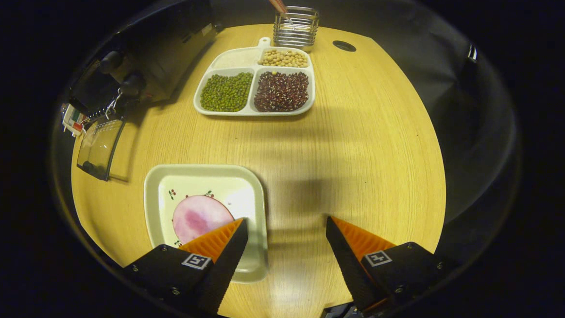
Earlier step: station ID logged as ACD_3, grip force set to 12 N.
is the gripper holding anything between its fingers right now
No, the space between the fingers is empty.

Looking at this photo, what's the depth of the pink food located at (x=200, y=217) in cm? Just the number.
14.0

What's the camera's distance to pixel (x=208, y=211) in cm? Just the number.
14.3

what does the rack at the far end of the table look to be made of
It looks like metal wire.

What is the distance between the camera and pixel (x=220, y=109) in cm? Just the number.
16.9

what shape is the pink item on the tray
round, flat disc

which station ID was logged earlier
ACD_3

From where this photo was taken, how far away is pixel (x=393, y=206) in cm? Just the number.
15.3

